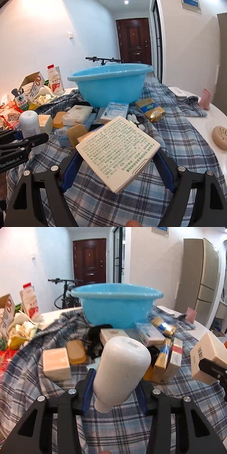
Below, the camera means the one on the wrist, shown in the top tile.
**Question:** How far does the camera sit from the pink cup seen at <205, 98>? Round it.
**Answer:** 27cm

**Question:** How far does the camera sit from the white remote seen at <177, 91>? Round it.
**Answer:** 38cm

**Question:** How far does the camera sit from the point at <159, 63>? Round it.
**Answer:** 245cm

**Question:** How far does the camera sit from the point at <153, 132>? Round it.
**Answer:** 22cm

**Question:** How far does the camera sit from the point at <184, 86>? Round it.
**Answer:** 132cm

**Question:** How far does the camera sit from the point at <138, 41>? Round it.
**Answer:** 316cm

